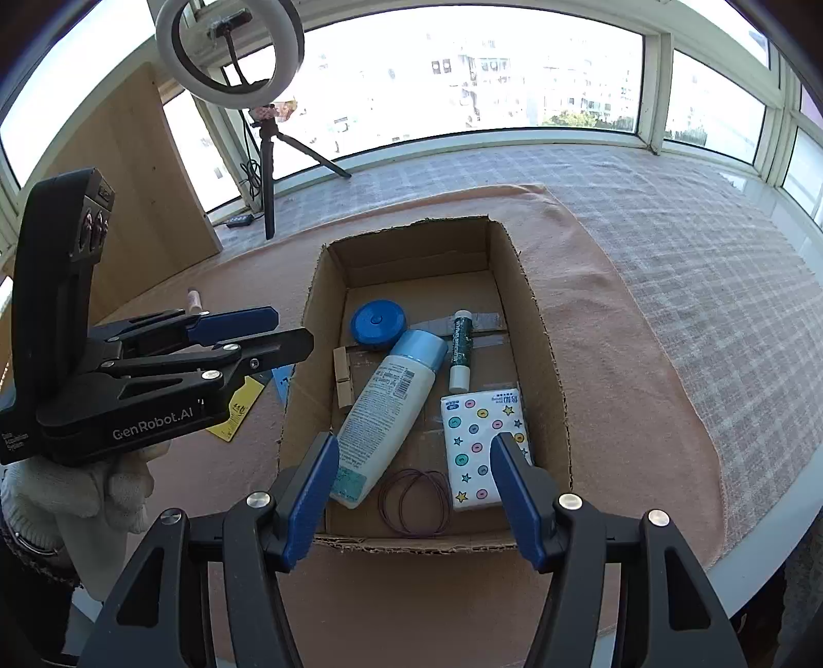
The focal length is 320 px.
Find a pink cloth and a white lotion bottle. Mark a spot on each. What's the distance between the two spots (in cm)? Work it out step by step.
Pink cloth: at (642, 386), depth ≈ 21.0 cm
White lotion bottle: at (389, 411), depth ≈ 20.6 cm
Gap in the image plane ≈ 20.5 cm
Depth gap = 21.0 - 20.6 = 0.4 cm
Total distance = √(gap in the image plane² + depth gap²) = √(20.5² + 0.4²) = 20.5 cm
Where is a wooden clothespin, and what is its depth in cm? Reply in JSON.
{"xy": [341, 376], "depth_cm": 24.7}
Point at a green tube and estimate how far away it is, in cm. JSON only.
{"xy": [461, 350], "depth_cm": 23.9}
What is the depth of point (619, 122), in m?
0.442
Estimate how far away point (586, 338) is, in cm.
24.3
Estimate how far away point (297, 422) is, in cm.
19.6
